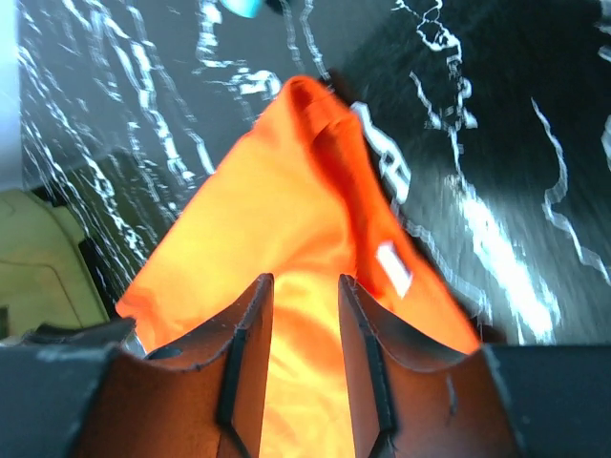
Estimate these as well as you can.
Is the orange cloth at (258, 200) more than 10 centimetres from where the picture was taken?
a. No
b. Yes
b.
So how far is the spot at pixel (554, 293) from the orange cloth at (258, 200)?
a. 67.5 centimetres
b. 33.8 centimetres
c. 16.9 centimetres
c.
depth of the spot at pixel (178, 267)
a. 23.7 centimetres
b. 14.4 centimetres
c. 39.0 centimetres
c.
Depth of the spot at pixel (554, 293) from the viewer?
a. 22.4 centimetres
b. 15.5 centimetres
b.
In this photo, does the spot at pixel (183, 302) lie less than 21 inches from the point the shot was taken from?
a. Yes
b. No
a.
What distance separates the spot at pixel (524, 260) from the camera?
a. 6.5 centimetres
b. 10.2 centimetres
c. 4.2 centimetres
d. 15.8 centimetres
d.
